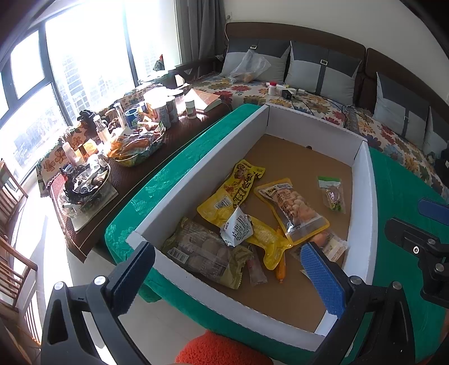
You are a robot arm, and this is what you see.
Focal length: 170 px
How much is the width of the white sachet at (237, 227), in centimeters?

Around 5 cm.

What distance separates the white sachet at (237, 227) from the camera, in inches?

Around 9 in.

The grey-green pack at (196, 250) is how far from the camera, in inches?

Around 9 in.

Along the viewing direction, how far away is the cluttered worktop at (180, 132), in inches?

Around 27 in.

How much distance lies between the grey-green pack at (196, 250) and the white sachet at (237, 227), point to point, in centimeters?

Around 7 cm.

